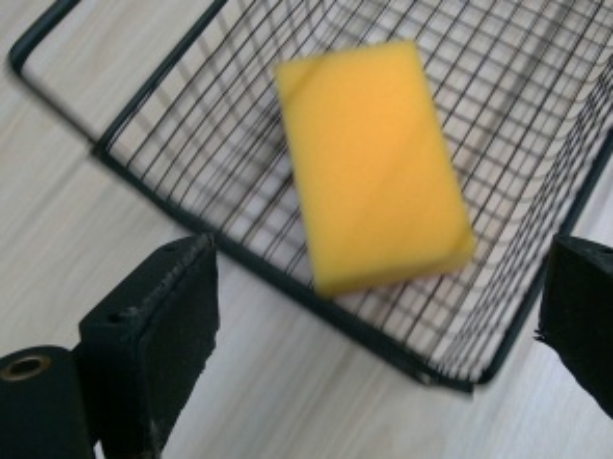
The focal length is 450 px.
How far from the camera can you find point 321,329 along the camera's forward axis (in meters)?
0.209

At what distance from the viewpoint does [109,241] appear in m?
0.230

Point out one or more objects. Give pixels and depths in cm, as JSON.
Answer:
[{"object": "sponge", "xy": [375, 169], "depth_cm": 18.9}, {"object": "basket floor", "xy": [522, 75], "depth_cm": 23.5}]

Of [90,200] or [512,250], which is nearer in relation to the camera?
[512,250]

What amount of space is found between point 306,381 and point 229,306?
5.0cm

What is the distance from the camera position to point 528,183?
0.219 m

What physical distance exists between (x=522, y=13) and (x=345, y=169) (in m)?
0.155

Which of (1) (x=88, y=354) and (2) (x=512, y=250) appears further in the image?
(2) (x=512, y=250)

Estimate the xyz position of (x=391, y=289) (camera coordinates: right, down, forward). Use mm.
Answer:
(40, 28, 209)

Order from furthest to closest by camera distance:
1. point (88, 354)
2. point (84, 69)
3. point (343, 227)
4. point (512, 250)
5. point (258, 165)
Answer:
1. point (84, 69)
2. point (258, 165)
3. point (512, 250)
4. point (343, 227)
5. point (88, 354)

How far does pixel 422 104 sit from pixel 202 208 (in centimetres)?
11.7

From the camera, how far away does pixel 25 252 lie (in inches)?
9.17

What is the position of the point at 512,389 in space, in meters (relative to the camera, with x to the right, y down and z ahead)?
(0.092, 0.071, 0.194)

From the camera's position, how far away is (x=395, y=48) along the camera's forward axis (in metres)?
0.203

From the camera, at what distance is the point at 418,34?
0.810 ft

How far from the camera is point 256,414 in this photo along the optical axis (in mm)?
202

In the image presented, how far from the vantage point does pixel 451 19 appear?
0.814ft
